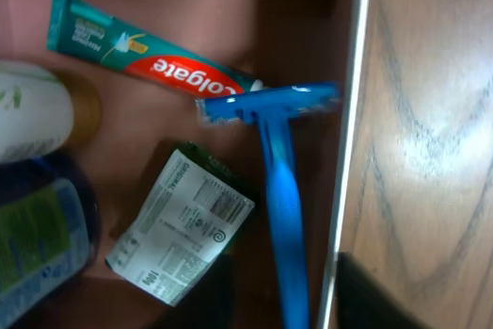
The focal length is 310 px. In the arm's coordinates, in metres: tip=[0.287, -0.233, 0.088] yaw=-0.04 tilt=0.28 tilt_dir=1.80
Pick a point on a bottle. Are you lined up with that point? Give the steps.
Bottle: pixel (37, 106)
Going straight down, the gripper lands at: (287, 185)
Offset right in the picture ~ -0.112 m
Offset up in the picture ~ 0.048 m
Picture right, in the arm's axes = (cos(yaw), sin(yaw)) = (cos(-0.04), sin(-0.04)) = (0.999, -0.040)
Picture up, in the arm's axes = (-sin(yaw), cos(yaw)) = (0.040, 0.999)
Move = offset right * picture right + offset up * picture up = -0.112 * (0.999, -0.040) + 0.048 * (0.040, 0.999) = (-0.110, 0.052) m
Goal = tip + move = (0.287, -0.233) + (-0.110, 0.052) = (0.177, -0.181) m
Distance to move = sqrt((-0.110)**2 + 0.052**2) = 0.122 m
Lined up (within 0.02 m)? 0.122 >= 0.02, so no
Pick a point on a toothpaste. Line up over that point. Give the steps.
Toothpaste: pixel (89, 36)
Going straight down, the gripper lands at: (287, 185)
Offset right in the picture ~ -0.110 m
Offset up in the picture ~ 0.086 m
Picture right, in the arm's axes = (cos(yaw), sin(yaw)) = (cos(-0.04), sin(-0.04)) = (0.999, -0.040)
Picture up, in the arm's axes = (-sin(yaw), cos(yaw)) = (0.040, 0.999)
Move = offset right * picture right + offset up * picture up = -0.110 * (0.999, -0.040) + 0.086 * (0.040, 0.999) = (-0.106, 0.090) m
Goal = tip + move = (0.287, -0.233) + (-0.106, 0.090) = (0.181, -0.143) m
Distance to move = sqrt((-0.106)**2 + 0.090**2) = 0.139 m
Lined up already (within 0.02 m)? 0.139 >= 0.02, so no
